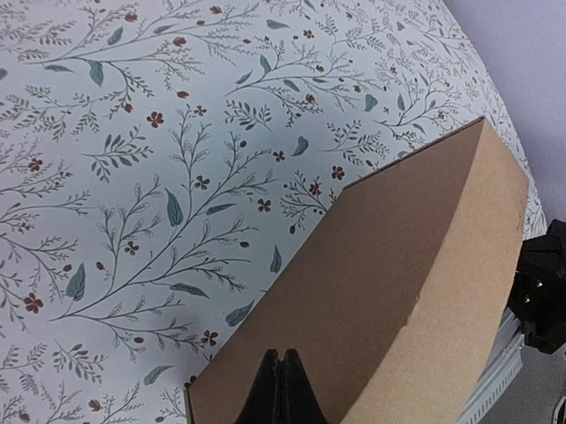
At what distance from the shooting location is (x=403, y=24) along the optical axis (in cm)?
45.3

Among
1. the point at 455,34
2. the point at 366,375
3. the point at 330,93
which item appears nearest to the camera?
the point at 366,375

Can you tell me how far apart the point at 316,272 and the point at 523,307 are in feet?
0.588

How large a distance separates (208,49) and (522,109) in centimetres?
71.4

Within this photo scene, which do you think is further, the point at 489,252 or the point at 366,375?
the point at 489,252

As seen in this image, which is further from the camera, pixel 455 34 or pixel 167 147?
pixel 455 34

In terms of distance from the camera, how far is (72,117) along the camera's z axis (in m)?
0.238

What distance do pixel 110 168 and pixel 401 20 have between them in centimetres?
53.4

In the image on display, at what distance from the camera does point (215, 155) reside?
11.06 inches

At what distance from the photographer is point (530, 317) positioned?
0.580ft

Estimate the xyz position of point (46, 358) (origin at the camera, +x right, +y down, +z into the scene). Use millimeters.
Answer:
(-204, 132, 186)

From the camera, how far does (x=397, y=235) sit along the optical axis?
15.2cm

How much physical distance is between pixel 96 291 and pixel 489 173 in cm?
29.7

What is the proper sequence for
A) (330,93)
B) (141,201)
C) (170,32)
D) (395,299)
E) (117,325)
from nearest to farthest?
(395,299) < (117,325) < (141,201) < (170,32) < (330,93)

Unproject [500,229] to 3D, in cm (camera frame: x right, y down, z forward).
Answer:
(11.6, 1.1, 13.0)

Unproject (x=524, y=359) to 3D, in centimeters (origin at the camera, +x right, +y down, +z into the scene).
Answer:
(47.1, 29.3, 39.6)

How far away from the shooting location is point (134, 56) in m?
0.271

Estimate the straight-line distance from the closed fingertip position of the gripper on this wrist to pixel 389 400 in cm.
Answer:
4.2

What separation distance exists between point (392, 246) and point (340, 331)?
0.052 metres

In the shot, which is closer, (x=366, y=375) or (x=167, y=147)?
(x=366, y=375)

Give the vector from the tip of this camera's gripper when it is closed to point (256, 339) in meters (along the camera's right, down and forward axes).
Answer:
(-0.017, 0.040, 0.107)

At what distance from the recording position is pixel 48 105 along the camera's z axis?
23.0 centimetres

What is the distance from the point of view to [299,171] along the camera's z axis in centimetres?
30.8

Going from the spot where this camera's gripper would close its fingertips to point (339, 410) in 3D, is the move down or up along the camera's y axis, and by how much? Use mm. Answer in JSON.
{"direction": "down", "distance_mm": 18}

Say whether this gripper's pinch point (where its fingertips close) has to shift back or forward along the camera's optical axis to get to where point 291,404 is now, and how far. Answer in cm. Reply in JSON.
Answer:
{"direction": "back", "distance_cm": 3.0}

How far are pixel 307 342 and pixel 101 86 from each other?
0.296m

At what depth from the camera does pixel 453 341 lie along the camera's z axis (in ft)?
0.334
